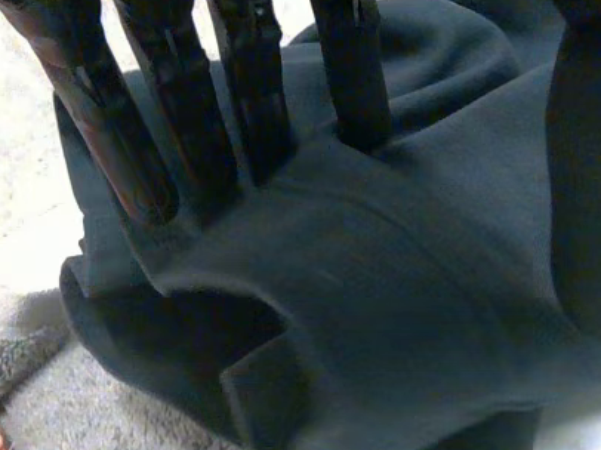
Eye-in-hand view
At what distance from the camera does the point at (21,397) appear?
0.251 metres

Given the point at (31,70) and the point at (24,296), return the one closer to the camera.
The point at (24,296)

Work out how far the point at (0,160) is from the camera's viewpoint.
0.615 metres

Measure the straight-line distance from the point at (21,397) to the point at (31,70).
0.448 metres

